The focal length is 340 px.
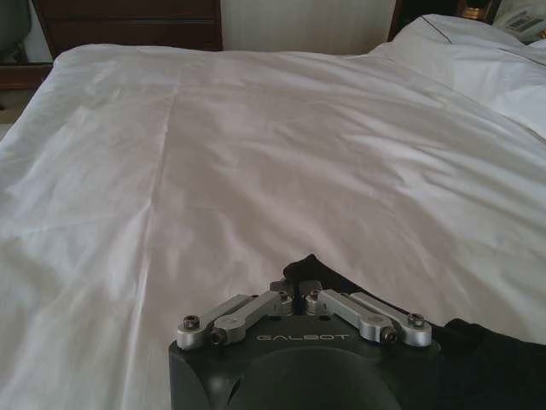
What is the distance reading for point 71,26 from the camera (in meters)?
2.11

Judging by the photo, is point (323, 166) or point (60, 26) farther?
point (60, 26)

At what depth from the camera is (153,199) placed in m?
0.44

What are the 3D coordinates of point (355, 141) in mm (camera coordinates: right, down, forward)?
(149, -126, 619)

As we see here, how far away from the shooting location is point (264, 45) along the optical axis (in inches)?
112.96

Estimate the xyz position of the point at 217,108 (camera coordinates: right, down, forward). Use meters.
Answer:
(-0.118, -0.213, 0.704)

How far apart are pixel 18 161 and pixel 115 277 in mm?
347

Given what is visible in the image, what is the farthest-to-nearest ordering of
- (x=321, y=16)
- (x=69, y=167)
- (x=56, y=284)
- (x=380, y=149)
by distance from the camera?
(x=321, y=16), (x=380, y=149), (x=69, y=167), (x=56, y=284)

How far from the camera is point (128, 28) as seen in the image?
2177 millimetres

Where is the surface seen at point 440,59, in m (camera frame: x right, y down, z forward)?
(0.453, -0.410, 0.910)

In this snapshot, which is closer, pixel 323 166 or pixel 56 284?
pixel 56 284

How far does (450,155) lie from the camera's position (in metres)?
0.56

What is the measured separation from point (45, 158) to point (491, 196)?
697 millimetres

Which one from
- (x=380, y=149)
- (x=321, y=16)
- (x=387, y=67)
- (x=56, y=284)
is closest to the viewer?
(x=56, y=284)

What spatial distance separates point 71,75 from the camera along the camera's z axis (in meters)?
0.84

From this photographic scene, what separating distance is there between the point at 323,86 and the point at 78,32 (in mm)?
2062

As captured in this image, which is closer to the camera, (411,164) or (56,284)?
(56,284)

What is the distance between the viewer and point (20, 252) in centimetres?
38.5

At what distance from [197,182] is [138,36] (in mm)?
2203

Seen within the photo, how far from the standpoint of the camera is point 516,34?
1.52 metres

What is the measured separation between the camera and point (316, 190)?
1.624 feet

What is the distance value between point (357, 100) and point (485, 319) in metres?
0.58

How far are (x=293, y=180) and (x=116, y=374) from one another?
34.0cm
